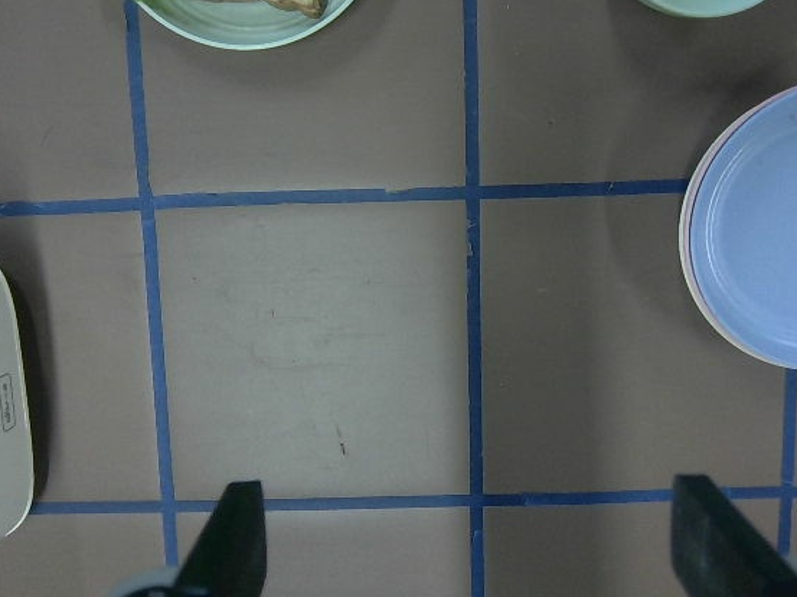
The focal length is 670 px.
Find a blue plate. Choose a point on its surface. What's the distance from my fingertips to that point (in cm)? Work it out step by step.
Where the fingertips would meet: pixel (463, 493), depth ≈ 16.0 cm
Blue plate: pixel (780, 208), depth ≈ 48.3 cm
Forward = object depth − fingertip depth = 48.3 − 16.0 = 32.3 cm
Right of the fingertips ≈ 25.4 cm
Down from the fingertips ≈ -9.0 cm
Total distance = √(forward² + right² + down²) = √(32.3² + 25.4² + (-9.0)²) = 42.1 cm
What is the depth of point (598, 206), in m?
0.493
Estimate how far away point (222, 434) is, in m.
0.519
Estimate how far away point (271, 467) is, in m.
0.522
